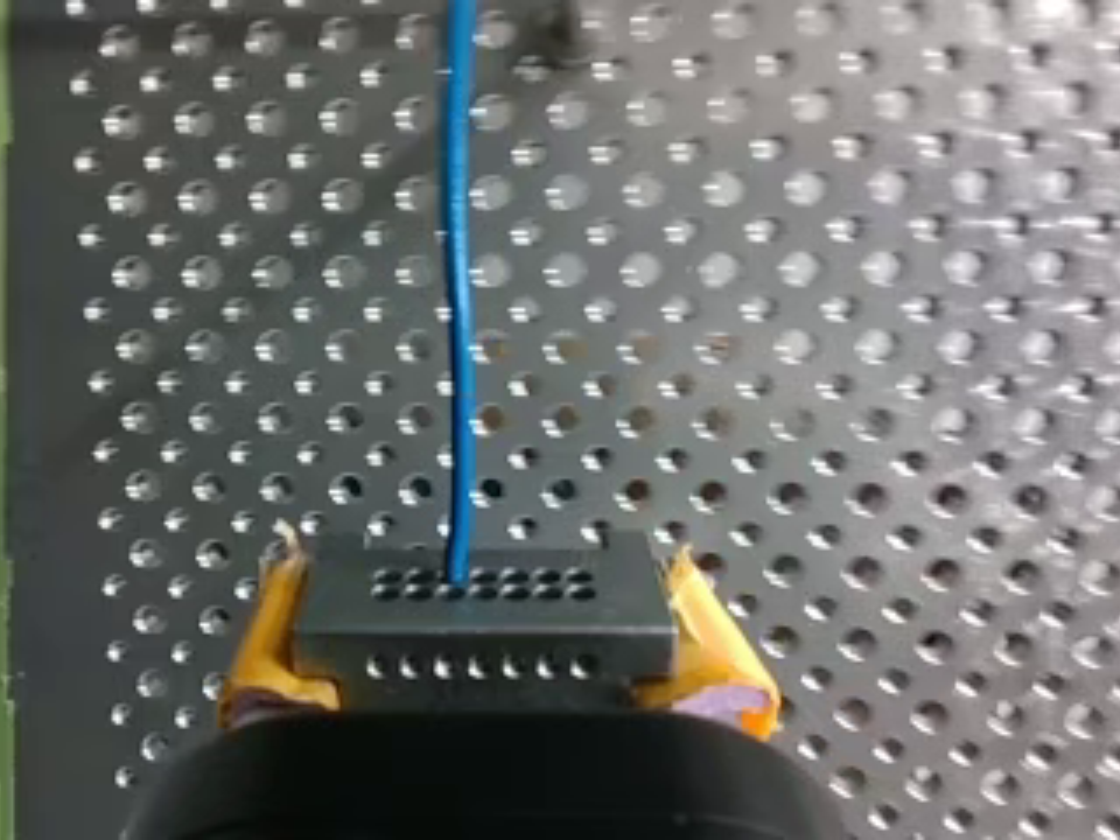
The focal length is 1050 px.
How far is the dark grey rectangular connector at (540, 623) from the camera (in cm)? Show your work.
True size ≈ 4.2 cm
Opposite edges: (299, 623), (673, 623)
Size in pixels = 673 − 299 = 374 px
Depth = focal length × true size ÷ size in pixels = 1050 × 4.2 ÷ 374 = 11.8 cm
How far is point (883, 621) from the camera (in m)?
0.285
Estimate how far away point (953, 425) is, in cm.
27.6
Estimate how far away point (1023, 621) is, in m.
0.280
